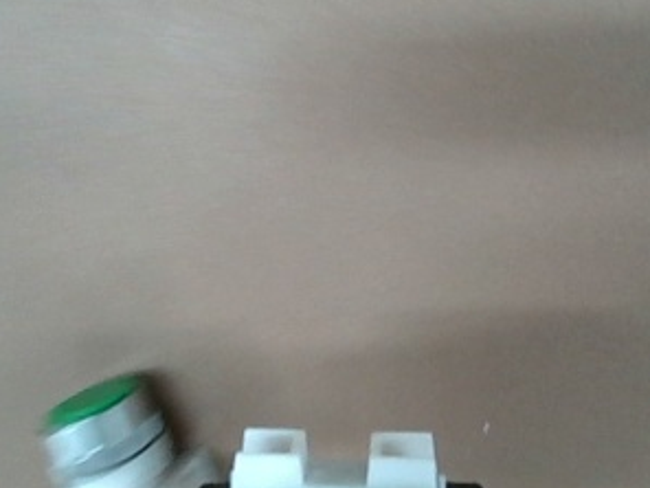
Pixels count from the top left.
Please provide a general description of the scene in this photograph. The photograph shows a plain, brownish surface with soft shadows across it. A cylindrical object with a green top stands at the lower left, partly cut off by the frame. Two pale, block-like gripper fingers are visible at the bottom edge.
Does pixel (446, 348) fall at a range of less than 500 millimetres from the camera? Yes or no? yes
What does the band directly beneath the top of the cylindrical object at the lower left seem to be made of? The band seems to be made of silvery metal.
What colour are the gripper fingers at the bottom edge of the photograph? The gripper fingers are white.
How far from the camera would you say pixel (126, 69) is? Approximately 226 millimetres.
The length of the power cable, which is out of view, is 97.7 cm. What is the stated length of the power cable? The stated length of the power cable is 97.7 cm.
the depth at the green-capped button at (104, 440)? About 224 millimetres from the camera.
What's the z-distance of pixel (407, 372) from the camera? 236 millimetres or so.
